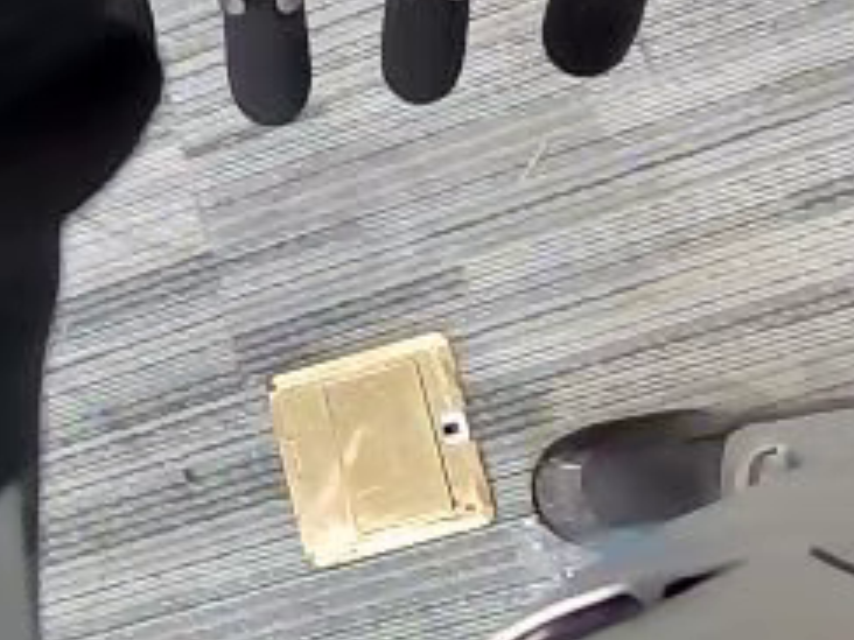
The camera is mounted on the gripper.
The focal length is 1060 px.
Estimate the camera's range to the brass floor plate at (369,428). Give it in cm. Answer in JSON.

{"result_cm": 61.6}

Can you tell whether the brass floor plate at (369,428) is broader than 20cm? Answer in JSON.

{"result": false}

